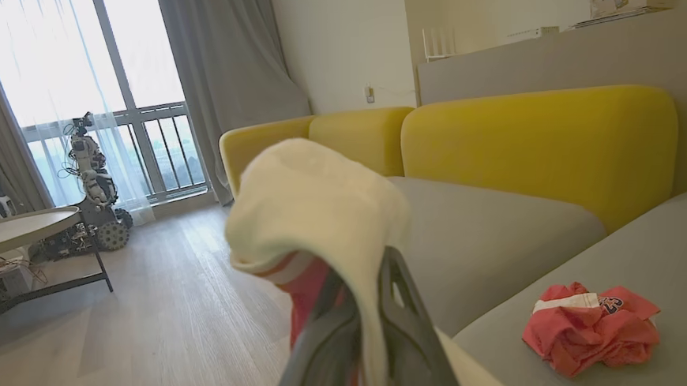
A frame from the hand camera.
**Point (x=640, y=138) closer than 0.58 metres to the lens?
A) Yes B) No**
B

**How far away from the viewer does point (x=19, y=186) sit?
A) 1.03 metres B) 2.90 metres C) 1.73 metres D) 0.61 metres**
B

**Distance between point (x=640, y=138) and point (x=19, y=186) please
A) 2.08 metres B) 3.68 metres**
B

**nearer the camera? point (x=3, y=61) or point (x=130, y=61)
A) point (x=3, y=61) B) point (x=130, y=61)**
A

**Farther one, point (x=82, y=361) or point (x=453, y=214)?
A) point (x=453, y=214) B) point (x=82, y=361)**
B

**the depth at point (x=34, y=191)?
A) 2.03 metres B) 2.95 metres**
B

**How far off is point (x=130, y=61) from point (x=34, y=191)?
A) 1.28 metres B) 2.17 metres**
A

